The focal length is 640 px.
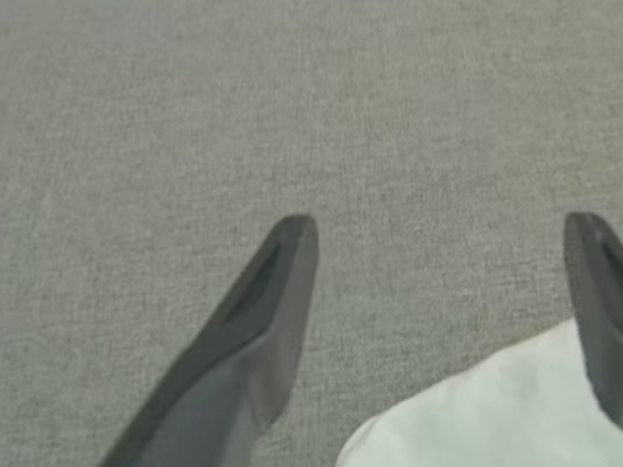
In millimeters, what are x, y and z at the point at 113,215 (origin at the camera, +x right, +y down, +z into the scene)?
(-70, -7, 240)

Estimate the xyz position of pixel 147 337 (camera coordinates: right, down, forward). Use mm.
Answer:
(-50, 32, 212)

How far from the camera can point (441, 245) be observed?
205 millimetres

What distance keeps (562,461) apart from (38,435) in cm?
15.1

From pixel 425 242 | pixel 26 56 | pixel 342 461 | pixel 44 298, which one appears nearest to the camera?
pixel 342 461

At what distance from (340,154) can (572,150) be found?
8.4 cm

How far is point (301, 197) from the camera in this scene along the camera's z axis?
22.6 centimetres

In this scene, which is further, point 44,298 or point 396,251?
point 44,298

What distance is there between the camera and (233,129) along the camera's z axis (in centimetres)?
25.0

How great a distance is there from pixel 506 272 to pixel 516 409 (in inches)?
1.91

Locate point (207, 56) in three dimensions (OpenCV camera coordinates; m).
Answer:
(-0.044, -0.076, 0.277)

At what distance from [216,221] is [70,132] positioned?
83 mm

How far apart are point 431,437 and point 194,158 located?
0.446 feet

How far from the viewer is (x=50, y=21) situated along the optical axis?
318 millimetres

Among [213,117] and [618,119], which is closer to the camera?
[618,119]

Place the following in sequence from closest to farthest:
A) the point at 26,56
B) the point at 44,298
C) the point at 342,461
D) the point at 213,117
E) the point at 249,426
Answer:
1. the point at 249,426
2. the point at 342,461
3. the point at 44,298
4. the point at 213,117
5. the point at 26,56

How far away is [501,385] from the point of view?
16.5 centimetres

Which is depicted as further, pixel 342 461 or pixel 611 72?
pixel 611 72

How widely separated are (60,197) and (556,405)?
0.189m

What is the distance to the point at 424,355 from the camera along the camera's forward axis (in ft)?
0.619

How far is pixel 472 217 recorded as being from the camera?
208 mm

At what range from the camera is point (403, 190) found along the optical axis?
0.717 feet

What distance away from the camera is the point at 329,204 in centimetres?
22.2
